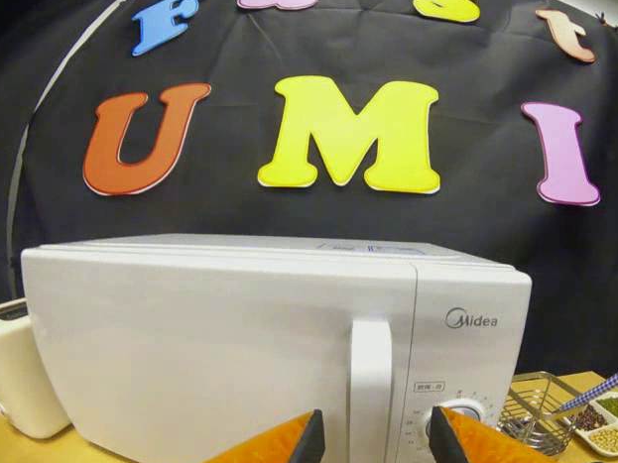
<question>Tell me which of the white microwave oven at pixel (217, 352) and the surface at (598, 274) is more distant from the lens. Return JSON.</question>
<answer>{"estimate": "surface at (598, 274)"}</answer>
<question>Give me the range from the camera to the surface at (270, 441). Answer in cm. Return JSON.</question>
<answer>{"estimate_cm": 10.5}</answer>
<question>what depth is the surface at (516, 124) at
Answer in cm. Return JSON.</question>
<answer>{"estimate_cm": 51.6}</answer>
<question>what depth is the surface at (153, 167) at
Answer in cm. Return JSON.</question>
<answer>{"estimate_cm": 58.2}</answer>
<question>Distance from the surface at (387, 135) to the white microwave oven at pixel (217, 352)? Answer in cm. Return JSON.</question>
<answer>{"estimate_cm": 52.7}</answer>
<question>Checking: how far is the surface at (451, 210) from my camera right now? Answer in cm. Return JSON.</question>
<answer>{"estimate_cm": 52.3}</answer>
